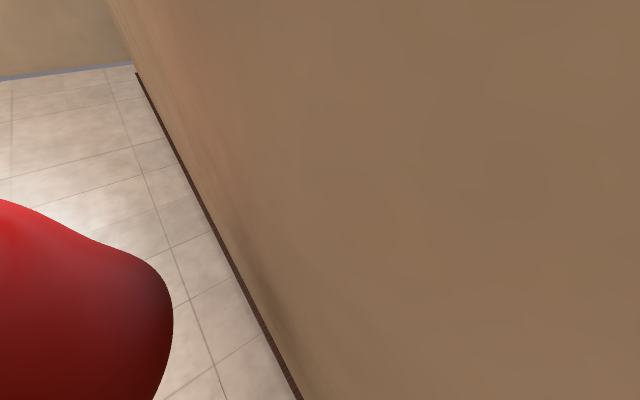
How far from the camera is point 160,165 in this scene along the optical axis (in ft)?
6.777

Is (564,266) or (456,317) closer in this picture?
(564,266)

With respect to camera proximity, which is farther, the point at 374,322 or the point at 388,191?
the point at 374,322

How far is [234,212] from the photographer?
0.423 metres

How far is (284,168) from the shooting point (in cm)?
13.9

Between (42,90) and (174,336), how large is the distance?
305.8 centimetres

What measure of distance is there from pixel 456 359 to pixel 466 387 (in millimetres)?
12

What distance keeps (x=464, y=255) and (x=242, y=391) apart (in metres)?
1.573

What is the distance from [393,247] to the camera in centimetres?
8.3

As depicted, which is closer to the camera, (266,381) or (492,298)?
(492,298)

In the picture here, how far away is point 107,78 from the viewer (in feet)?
9.061

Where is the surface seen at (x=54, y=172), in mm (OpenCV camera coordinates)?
(-2109, -218, 1891)

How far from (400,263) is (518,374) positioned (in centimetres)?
3.9

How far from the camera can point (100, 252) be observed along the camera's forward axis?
1.107 ft

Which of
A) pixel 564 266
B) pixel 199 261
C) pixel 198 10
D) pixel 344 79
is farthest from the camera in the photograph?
pixel 199 261

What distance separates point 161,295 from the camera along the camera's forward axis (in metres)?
0.405

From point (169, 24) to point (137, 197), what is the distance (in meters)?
2.045

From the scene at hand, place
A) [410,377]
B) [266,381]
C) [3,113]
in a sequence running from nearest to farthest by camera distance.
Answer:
[410,377], [266,381], [3,113]

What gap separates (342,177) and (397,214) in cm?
2.7

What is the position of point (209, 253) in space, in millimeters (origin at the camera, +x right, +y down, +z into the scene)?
(-762, 369, 1642)

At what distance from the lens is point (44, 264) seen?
245 mm

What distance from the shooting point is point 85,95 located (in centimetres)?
252.4

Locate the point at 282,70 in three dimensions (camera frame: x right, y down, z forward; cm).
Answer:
(-1.5, -5.3, 9.7)
